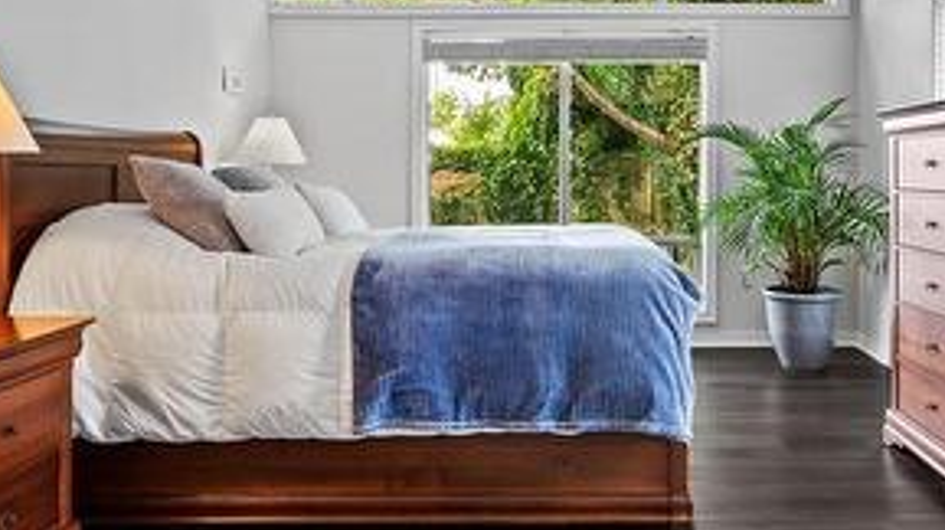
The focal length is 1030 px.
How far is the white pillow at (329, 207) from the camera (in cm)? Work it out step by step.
Opposite edges: (297, 186), (369, 229)
True span: about 35.1 cm
Span in pixels = sqrt((369 - 297)^2 + (229 - 186)^2) = 84 px
Distance = focal length * true span / span in pixels = 1030 * 35.1 / 84 = 430.4 cm
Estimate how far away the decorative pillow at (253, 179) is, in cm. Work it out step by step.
Opposite edges: (212, 176), (286, 180)
True span: about 29.2 cm
Span in pixels = sqrt((286 - 212)^2 + (180 - 176)^2) = 74 px
Distance = focal length * true span / span in pixels = 1030 * 29.2 / 74 = 406.4 cm
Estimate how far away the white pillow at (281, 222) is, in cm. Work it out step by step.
Opposite edges: (229, 222), (319, 222)
True span: about 28.3 cm
Span in pixels = 319 - 229 = 90 px
Distance = focal length * true span / span in pixels = 1030 * 28.3 / 90 = 323.9 cm
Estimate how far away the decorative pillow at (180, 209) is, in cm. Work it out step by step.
Opposite edges: (130, 175), (246, 248)
True span: about 43.4 cm
Span in pixels = sqrt((246 - 130)^2 + (248 - 175)^2) = 137 px
Distance = focal length * true span / span in pixels = 1030 * 43.4 / 137 = 326.3 cm
